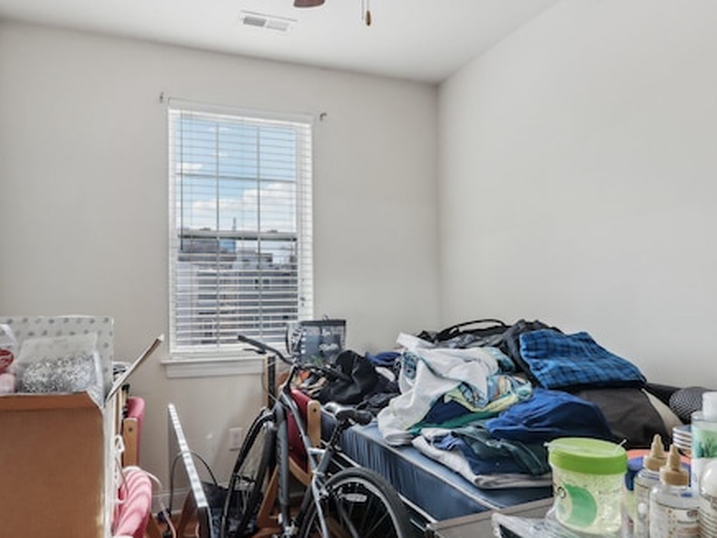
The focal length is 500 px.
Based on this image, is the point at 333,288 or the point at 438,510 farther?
the point at 333,288

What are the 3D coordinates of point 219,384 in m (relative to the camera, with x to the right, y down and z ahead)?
(-0.84, 0.70, 2.94)

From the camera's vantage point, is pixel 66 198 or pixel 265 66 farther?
pixel 265 66

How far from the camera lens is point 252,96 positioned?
3166 millimetres

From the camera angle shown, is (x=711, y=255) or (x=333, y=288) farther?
(x=333, y=288)

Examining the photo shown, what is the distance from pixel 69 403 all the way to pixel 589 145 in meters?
2.50

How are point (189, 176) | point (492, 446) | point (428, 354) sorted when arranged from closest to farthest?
point (492, 446)
point (428, 354)
point (189, 176)

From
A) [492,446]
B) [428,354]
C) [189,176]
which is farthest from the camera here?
[189,176]

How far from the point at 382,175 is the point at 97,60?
1849mm

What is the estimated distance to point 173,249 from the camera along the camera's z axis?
2.95 meters

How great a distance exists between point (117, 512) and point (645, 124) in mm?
2460

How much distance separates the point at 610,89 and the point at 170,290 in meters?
2.50

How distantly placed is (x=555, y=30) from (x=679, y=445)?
8.18ft

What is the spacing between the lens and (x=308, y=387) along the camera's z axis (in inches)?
106

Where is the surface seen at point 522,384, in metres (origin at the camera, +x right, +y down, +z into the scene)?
(0.63, 0.45, 1.96)

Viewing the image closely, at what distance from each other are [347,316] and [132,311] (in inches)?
52.5

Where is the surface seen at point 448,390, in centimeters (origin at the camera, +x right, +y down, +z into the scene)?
(32, 45, 183)

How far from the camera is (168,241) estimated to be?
292cm

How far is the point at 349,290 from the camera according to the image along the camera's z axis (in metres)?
3.35

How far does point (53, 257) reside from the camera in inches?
104

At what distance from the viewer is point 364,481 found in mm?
1547

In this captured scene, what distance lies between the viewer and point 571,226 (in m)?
2.62

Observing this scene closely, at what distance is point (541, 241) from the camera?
2794 mm
